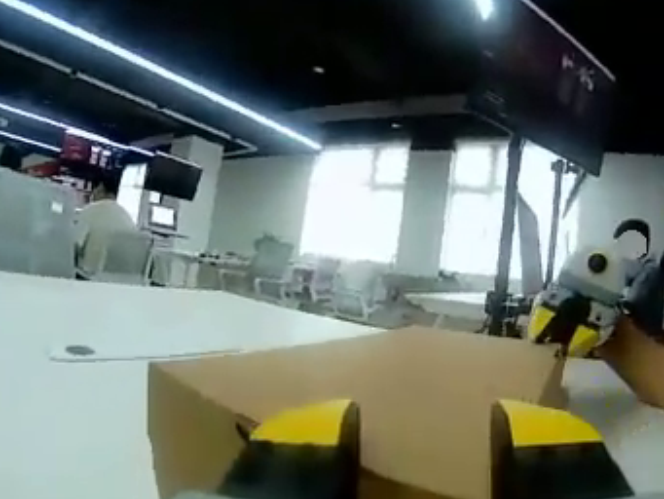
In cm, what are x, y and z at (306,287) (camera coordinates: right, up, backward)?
(-29.4, -43.1, -467.3)

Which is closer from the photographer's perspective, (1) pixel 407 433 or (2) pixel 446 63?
(1) pixel 407 433

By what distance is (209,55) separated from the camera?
3.603 metres

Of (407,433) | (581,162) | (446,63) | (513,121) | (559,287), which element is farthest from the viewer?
(446,63)

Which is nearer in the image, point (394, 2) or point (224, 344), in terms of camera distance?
point (224, 344)

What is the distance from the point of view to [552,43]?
2.841 ft

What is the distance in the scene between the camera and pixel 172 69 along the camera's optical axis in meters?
3.745

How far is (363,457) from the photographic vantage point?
107 millimetres

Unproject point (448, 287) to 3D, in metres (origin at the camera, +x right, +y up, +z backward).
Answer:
(1.343, -0.449, -4.608)

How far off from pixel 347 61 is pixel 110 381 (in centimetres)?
375.5

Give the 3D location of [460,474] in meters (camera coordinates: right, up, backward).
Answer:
(0.032, -0.063, -0.098)

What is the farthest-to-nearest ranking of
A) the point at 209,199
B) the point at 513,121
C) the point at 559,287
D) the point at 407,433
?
the point at 209,199 → the point at 513,121 → the point at 559,287 → the point at 407,433

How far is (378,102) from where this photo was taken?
4.495 metres

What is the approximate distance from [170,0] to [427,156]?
3.646 m

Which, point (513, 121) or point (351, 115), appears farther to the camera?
point (351, 115)

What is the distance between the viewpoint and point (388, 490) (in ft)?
0.313

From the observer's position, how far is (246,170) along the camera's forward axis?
243.64 inches

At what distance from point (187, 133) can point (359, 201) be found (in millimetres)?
2923

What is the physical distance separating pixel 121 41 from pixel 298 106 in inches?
92.16

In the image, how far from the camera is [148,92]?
15.049ft

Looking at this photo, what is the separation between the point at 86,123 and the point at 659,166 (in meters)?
7.883

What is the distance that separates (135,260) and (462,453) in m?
2.834

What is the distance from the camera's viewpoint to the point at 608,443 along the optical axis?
0.295m
